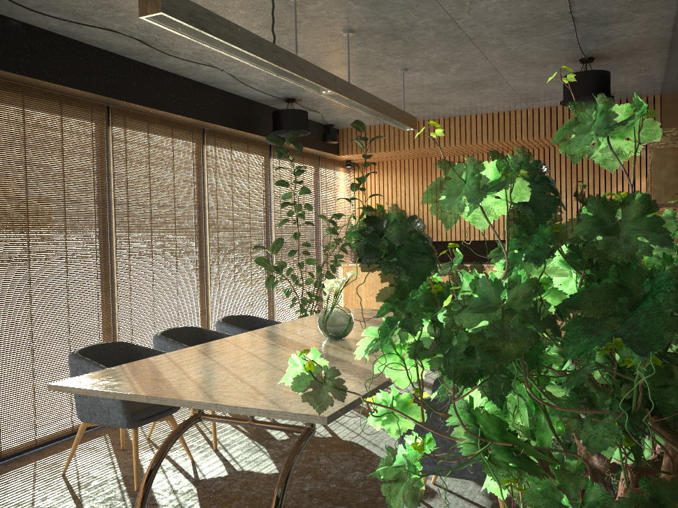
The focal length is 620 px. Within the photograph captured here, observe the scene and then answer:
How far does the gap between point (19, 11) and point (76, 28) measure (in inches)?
18.9

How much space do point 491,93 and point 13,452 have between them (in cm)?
643

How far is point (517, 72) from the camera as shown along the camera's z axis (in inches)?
267

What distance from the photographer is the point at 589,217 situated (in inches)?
29.5

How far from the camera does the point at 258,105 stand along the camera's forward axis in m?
7.92

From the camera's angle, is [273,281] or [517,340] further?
[273,281]

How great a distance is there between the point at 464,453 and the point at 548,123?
8440mm

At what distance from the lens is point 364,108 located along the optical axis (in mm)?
5529

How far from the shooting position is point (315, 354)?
1.10 m

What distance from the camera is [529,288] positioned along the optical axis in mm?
679

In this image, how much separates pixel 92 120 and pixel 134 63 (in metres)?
0.69

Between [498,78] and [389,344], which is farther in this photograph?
[498,78]

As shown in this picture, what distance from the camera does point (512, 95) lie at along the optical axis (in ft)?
25.9

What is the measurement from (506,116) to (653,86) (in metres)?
1.96

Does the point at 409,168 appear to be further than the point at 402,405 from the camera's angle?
Yes

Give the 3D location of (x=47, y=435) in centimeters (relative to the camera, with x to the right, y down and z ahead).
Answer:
(-251, 156, 532)

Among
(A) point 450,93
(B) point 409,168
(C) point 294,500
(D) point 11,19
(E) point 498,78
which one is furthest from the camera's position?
(B) point 409,168

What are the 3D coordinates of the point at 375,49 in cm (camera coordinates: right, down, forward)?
(34, -192, 582)

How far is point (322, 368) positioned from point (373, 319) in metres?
5.12

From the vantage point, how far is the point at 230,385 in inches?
136

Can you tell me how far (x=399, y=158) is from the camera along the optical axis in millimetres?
10481

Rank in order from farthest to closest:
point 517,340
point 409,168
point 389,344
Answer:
1. point 409,168
2. point 389,344
3. point 517,340

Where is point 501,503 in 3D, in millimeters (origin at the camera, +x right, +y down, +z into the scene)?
(869, 1334, 3304)
